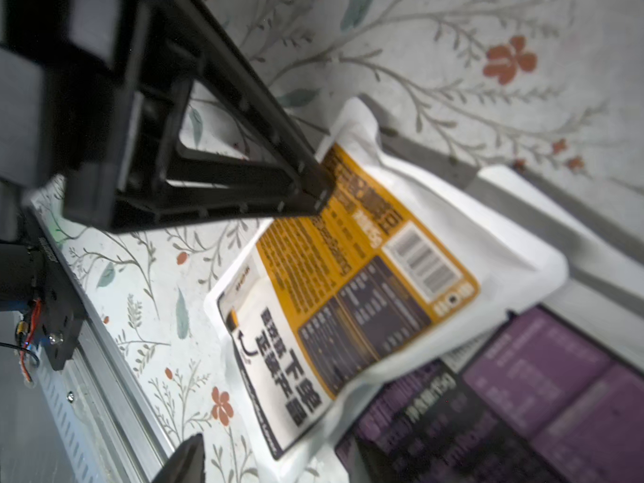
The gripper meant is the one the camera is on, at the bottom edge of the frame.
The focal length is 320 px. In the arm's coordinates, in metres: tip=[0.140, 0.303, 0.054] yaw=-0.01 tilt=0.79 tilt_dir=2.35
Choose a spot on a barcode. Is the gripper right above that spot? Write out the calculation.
Barcode: at (424, 265)
Spot straight below the gripper: (323, 428)
Gap right in the picture ~ 0.034 m
Gap up in the picture ~ 0.055 m
Picture right, in the arm's axes = (cos(yaw), sin(yaw)) = (cos(-0.01), sin(-0.01)) = (1.000, -0.010)
Picture up, in the arm's axes = (-sin(yaw), cos(yaw)) = (0.010, 1.000)
Move = gap right * picture right + gap up * picture up = 0.034 * (1.000, -0.010) + 0.055 * (0.010, 1.000) = (0.035, 0.055) m
Goal = tip + move = (0.140, 0.303) + (0.035, 0.055) = (0.175, 0.358) m
Length of the move = sqrt(0.035**2 + 0.055**2) = 0.065 m
Lined up (within 0.02 m)? 0.065 >= 0.02, so no
